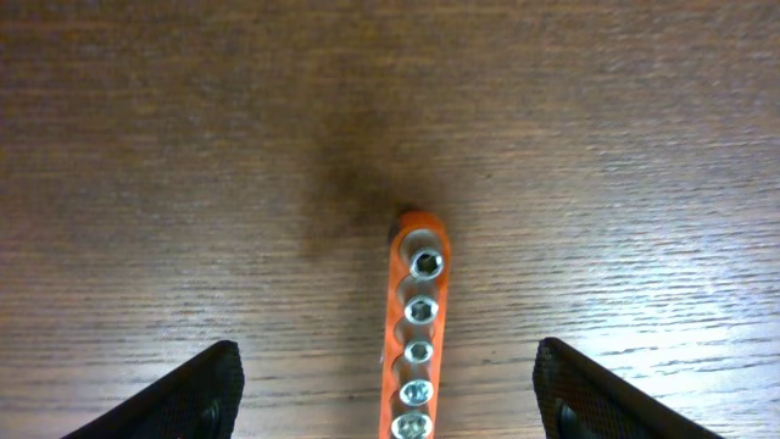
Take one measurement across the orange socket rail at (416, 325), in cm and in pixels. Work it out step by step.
Real span ≈ 1.6 cm
Opposite edges: (387, 323), (444, 328)
Span in pixels = √((444 − 387)² + (328 − 323)²) = 57 px
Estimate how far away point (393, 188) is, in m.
0.110
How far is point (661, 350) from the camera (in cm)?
13.0
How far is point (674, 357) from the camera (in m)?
0.131
